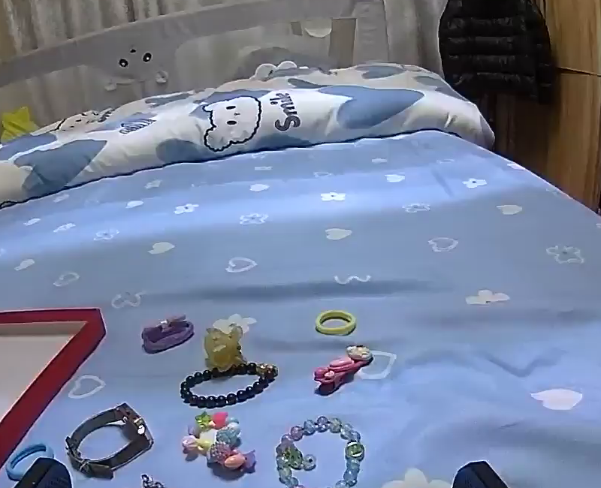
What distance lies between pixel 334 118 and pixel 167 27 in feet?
2.898

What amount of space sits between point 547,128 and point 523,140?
0.706ft

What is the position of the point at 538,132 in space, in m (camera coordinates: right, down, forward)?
(1.200, -0.608, 2.087)

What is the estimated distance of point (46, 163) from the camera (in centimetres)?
109.3

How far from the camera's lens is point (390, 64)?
1.503 meters

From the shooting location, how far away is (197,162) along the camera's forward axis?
1151mm

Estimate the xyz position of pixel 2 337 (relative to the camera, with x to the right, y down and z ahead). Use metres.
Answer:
(-0.355, 0.099, 0.462)

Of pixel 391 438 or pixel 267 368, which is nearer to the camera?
pixel 391 438

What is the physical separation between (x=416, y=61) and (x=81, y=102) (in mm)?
1673

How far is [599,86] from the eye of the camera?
158.6 cm

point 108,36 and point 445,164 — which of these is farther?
point 108,36

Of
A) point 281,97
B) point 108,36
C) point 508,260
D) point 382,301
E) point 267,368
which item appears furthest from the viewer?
point 108,36

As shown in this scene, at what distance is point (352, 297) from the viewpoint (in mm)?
456

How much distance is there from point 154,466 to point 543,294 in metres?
0.376

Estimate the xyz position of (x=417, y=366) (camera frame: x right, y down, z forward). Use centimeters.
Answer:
(9.2, 9.2, 34.1)

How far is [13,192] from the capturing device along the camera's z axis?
1.063m

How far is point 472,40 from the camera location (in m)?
2.006

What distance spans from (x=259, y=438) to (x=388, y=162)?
74.9cm

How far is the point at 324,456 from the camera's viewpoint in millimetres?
265

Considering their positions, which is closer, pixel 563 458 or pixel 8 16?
pixel 563 458

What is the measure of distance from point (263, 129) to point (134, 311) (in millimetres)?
764

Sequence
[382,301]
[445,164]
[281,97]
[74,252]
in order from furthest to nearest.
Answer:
1. [281,97]
2. [445,164]
3. [74,252]
4. [382,301]

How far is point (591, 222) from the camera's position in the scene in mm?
551
